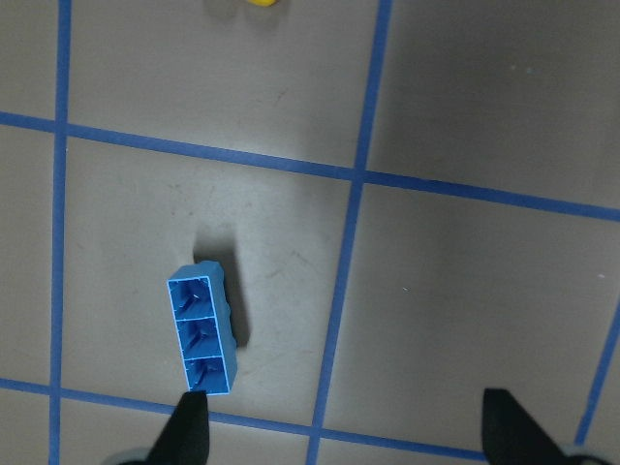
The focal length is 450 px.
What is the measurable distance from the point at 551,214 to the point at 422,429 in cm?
22.4

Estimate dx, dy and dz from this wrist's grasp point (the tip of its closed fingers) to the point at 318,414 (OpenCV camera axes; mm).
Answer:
(-8, 110, 252)

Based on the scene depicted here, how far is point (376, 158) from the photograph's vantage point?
35.9cm

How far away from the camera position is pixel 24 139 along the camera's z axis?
35.9 cm

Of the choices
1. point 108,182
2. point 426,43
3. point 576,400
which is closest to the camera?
point 426,43

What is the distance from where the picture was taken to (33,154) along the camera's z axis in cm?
36.2

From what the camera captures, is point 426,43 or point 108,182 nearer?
point 426,43

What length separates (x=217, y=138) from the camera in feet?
1.173

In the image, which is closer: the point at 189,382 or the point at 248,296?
the point at 189,382

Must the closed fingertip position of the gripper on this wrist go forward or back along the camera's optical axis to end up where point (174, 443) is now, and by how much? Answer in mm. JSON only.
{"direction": "back", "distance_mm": 48}

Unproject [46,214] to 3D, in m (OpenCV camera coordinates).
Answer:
(-0.223, -0.014, 0.373)

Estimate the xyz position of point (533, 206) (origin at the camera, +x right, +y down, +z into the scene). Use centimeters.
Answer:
(17.9, -2.0, 36.5)

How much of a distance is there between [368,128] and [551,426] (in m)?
0.320

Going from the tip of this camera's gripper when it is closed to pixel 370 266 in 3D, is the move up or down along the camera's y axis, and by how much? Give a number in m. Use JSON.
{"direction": "up", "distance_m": 0.029}

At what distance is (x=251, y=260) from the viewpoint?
1.248 ft

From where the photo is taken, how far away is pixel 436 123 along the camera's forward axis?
35.2 centimetres

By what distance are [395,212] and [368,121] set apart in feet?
0.252

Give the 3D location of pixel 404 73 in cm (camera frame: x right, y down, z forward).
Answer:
(6.9, -12.2, 34.4)

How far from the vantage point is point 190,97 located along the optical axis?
351 mm

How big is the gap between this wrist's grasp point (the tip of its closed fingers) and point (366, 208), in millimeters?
224

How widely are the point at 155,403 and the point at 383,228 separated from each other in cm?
26.3

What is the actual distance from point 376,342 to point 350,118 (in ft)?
0.635

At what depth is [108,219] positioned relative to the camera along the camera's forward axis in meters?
0.374

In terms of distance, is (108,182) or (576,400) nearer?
(108,182)

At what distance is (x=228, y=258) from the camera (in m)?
0.380

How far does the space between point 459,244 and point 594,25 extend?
19.2cm

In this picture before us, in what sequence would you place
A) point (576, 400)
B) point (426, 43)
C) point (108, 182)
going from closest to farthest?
1. point (426, 43)
2. point (108, 182)
3. point (576, 400)
